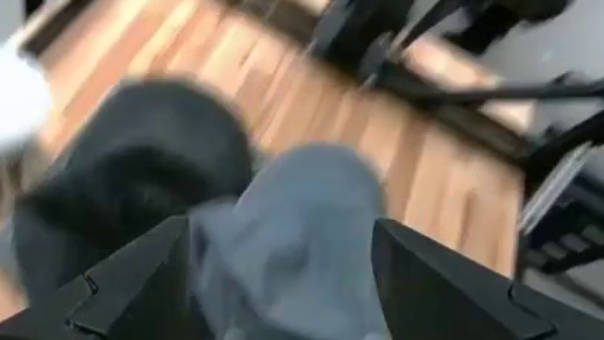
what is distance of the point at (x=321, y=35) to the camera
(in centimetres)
78.4
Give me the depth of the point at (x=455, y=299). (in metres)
0.076
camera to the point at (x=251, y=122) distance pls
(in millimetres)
680
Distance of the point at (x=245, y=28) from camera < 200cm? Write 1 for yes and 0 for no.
1
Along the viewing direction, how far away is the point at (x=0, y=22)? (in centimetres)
153.3
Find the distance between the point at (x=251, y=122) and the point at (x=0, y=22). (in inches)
54.2
